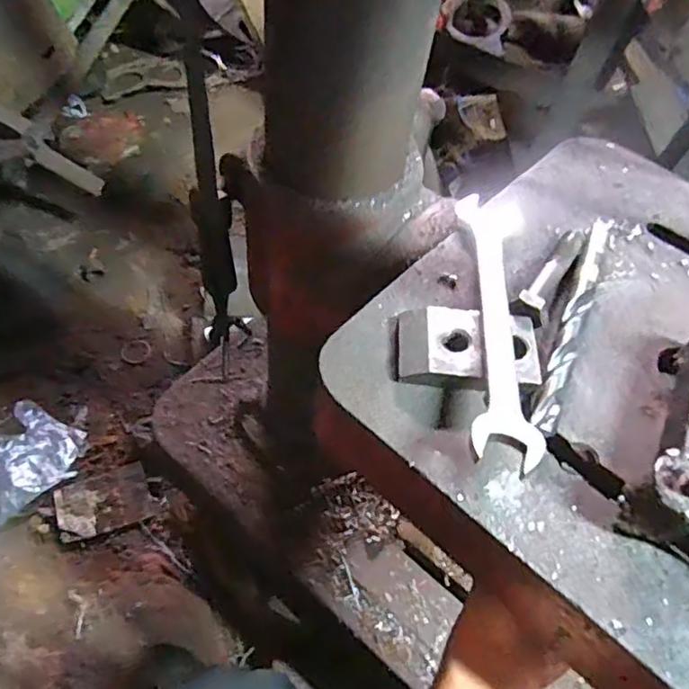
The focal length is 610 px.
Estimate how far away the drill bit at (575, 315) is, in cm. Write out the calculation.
Edges: (595, 221), (539, 430)
Physical size ≈ 12.2 cm
Size in pixels = √((595 - 539)² + (430 - 221)²) = 216 px
Distance from the camera = focal length · physical size / size in pixels = 610 · 12.2 / 216 = 34.5 cm
